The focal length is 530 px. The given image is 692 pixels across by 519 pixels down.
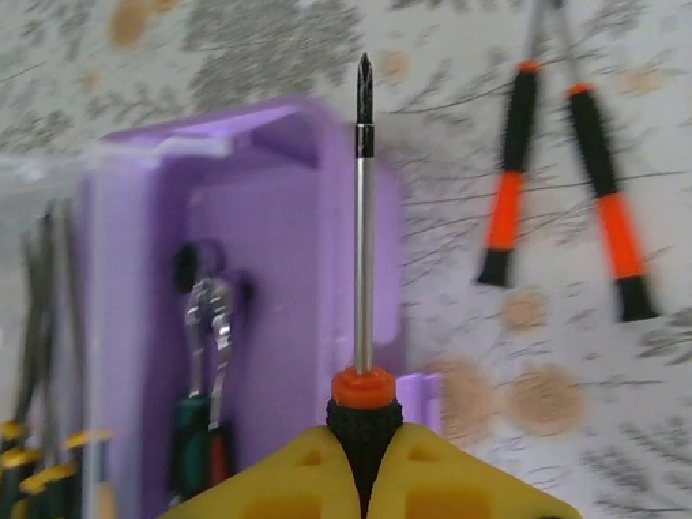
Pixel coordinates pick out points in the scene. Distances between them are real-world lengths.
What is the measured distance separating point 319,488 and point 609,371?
17.3 centimetres

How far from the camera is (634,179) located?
0.20 metres

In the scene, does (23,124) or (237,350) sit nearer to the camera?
(237,350)

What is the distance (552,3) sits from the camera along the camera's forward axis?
0.732ft

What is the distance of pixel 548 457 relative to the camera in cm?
21.6

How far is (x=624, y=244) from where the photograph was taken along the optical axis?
0.644 ft

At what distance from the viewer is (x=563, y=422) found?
0.702ft

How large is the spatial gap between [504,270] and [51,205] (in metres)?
0.22

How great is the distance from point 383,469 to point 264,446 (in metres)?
0.23

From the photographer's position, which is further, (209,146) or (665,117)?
(209,146)

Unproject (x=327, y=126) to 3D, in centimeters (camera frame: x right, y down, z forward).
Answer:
(-0.7, -4.8, 19.1)

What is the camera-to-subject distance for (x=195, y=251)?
299 millimetres

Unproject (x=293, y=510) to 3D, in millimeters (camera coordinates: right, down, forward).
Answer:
(-7, 34, 72)

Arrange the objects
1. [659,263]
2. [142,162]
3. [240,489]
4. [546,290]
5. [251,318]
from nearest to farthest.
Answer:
[240,489]
[659,263]
[546,290]
[142,162]
[251,318]

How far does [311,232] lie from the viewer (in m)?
0.28

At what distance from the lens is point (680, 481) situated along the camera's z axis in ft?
0.63

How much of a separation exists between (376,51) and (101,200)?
5.90 inches
